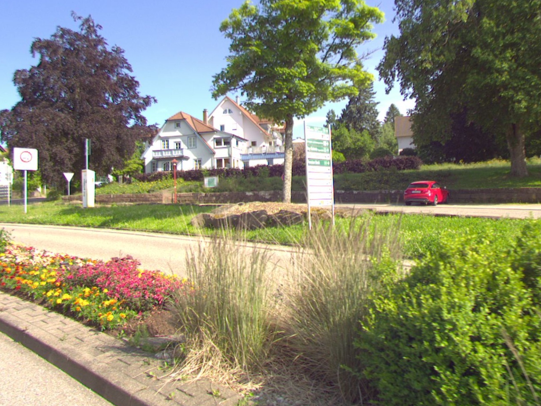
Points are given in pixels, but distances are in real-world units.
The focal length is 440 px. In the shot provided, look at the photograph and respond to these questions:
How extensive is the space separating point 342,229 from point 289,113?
5.42 metres

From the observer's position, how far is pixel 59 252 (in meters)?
10.4

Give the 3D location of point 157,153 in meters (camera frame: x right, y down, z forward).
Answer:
(-14.15, -5.97, 55.58)

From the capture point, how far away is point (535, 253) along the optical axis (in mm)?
6912

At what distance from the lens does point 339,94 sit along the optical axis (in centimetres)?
1510

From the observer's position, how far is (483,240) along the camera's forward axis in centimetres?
807

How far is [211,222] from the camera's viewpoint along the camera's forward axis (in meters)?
13.2

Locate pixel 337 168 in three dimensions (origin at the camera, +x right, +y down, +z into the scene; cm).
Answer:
(724, -354, 4683)

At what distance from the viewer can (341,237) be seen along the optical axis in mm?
9614

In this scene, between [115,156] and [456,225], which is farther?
[115,156]

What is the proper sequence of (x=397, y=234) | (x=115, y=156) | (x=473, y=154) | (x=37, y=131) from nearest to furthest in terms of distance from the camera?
(x=397, y=234)
(x=37, y=131)
(x=115, y=156)
(x=473, y=154)

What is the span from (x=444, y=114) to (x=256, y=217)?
22.9 metres

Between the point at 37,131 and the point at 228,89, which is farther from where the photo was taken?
the point at 37,131

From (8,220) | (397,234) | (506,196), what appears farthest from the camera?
(506,196)

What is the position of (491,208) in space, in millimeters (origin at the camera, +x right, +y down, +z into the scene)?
(11210, 279, 21826)

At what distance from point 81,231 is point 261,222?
763 cm

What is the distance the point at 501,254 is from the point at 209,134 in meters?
50.6

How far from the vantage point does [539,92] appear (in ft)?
78.1

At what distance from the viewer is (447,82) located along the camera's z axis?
98.3 ft

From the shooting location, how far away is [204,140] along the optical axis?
5591 centimetres

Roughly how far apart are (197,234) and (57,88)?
33.9 m

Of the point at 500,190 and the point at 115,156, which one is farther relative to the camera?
the point at 115,156

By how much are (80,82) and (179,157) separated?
16171 millimetres
